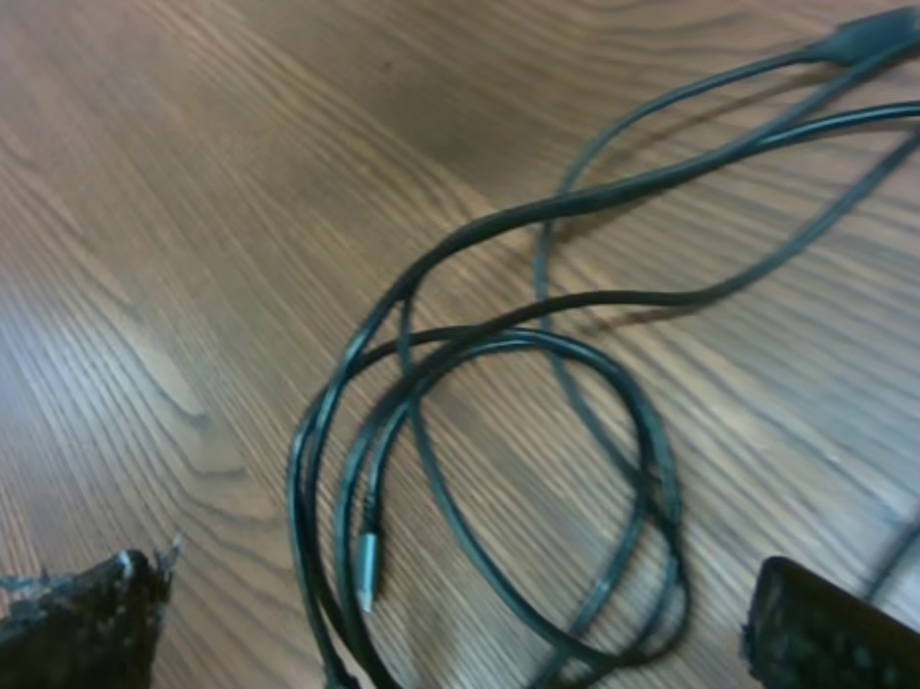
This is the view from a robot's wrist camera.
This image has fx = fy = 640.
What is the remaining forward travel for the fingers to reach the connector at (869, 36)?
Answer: Approximately 182 mm
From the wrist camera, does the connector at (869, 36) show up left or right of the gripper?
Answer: Right
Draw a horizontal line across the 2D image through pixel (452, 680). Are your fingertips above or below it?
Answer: Above
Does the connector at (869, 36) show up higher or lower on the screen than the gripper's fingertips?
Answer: Higher
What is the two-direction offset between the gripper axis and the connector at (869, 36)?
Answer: Right 143 mm and up 79 mm
